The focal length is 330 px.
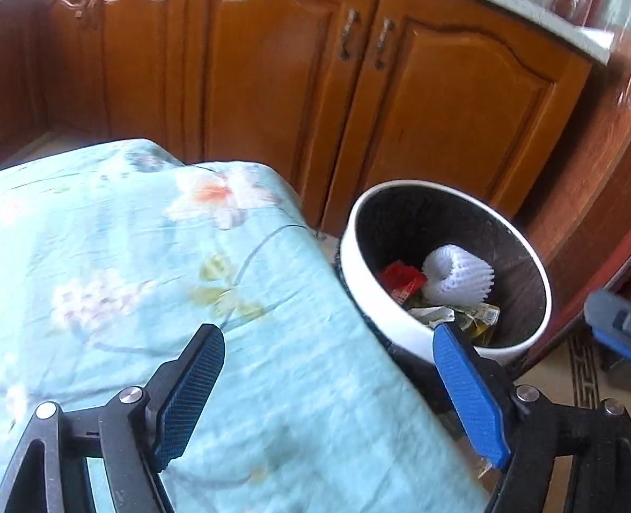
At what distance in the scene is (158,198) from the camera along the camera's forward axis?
0.278 meters

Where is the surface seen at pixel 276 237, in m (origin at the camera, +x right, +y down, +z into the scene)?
(-0.032, -0.015, 0.267)

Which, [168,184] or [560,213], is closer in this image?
[168,184]

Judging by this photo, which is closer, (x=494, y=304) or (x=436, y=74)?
(x=494, y=304)

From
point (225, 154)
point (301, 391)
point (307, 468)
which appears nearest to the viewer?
point (307, 468)

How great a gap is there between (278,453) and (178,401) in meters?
0.106

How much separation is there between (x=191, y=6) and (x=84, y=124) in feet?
2.295

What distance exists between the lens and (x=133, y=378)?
168mm

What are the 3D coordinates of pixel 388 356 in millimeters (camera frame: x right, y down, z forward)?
(47, 66, 208)

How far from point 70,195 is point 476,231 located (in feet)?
1.384

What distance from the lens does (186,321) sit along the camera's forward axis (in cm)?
20.2

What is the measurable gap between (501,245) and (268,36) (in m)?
0.614

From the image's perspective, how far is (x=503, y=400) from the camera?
6.8 centimetres

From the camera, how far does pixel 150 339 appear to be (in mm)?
188

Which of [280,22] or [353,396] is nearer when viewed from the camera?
[353,396]

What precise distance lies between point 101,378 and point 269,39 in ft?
2.256

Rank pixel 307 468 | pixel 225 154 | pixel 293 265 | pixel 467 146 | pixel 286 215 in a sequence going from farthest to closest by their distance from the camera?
pixel 225 154
pixel 467 146
pixel 286 215
pixel 293 265
pixel 307 468

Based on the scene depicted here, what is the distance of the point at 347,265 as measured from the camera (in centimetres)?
23.4

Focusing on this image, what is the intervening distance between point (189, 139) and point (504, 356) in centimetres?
90.6

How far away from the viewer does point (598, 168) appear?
1.436 ft

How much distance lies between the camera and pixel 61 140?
3.442ft

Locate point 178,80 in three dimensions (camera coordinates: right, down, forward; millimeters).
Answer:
(-366, -455, 729)

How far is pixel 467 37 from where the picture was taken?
1.520ft
